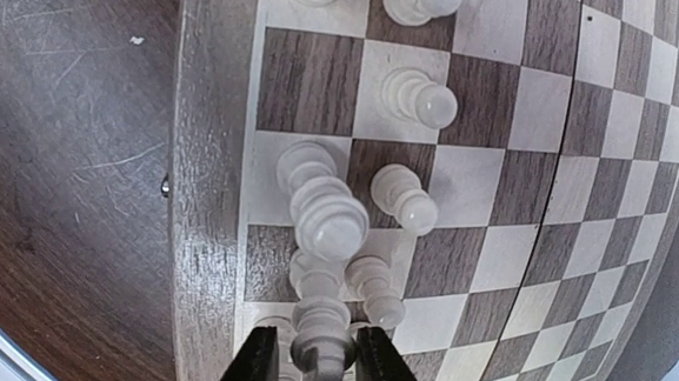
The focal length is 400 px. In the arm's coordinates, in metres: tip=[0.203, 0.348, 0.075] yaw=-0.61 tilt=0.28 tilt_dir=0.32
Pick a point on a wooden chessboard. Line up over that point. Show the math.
Wooden chessboard: pixel (552, 172)
Going straight down, the gripper lands at: (317, 346)
Offset right in the image ≈ 0.105 m
Offset up in the image ≈ 0.027 m
Image right, in the arm's axes = (cos(yaw), sin(yaw)) = (cos(-0.61), sin(-0.61)) = (0.820, -0.573)
Image up, in the arm's axes = (-sin(yaw), cos(yaw)) = (0.573, 0.820)
Move = offset right × image right + offset up × image up = 0.105 × (0.820, -0.573) + 0.027 × (0.573, 0.820) = (0.102, -0.038) m
Goal = tip + move = (0.203, 0.348) + (0.102, -0.038) = (0.305, 0.310) m
Length of the move = √(0.102² + (-0.038)²) = 0.109 m
Lined up to begin with (within 0.02 m)? 0.109 ≥ 0.02, so no
